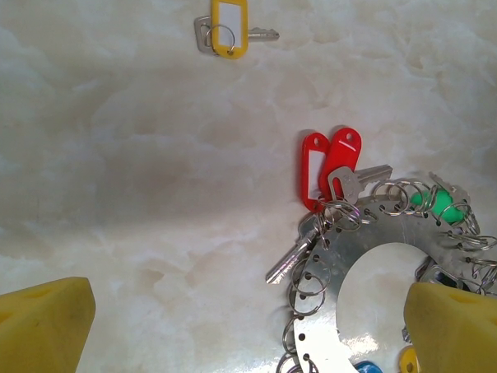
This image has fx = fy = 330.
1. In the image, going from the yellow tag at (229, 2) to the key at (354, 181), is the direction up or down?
down
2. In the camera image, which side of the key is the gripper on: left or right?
left
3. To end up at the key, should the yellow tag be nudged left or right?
right
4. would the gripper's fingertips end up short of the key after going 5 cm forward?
Yes
